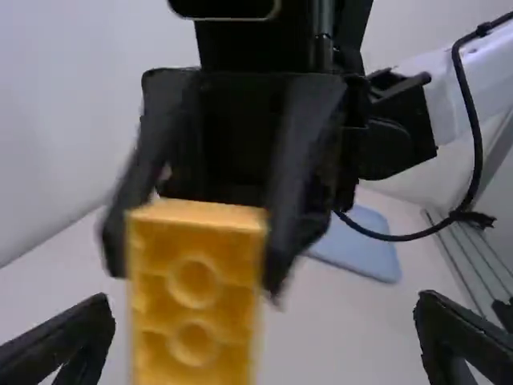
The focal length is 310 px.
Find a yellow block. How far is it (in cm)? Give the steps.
Position in the image: (195, 252)
Edge pixels: (131, 292), (259, 292)
Span in pixels = 259 − 131 = 128 px
Physical span ≈ 2.9 cm
Distance from the camera = focal length × physical span ÷ span in pixels = 310 × 2.9 ÷ 128 = 7.0 cm
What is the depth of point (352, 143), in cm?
14.7
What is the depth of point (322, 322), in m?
0.439
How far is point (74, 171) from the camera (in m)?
0.482
